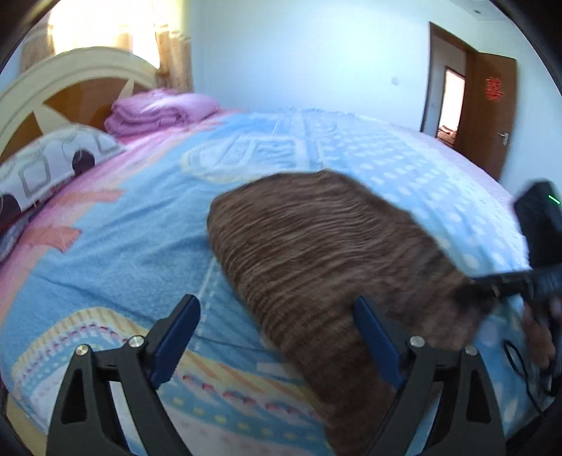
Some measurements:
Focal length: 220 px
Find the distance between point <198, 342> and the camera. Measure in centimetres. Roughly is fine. 13
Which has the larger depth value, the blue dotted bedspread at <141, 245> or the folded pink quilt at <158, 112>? folded pink quilt
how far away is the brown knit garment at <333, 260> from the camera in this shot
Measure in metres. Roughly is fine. 0.13
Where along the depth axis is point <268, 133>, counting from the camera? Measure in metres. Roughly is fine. 0.56
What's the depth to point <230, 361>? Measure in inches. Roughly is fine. 5
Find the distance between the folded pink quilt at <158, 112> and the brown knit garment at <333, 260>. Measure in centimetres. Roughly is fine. 94
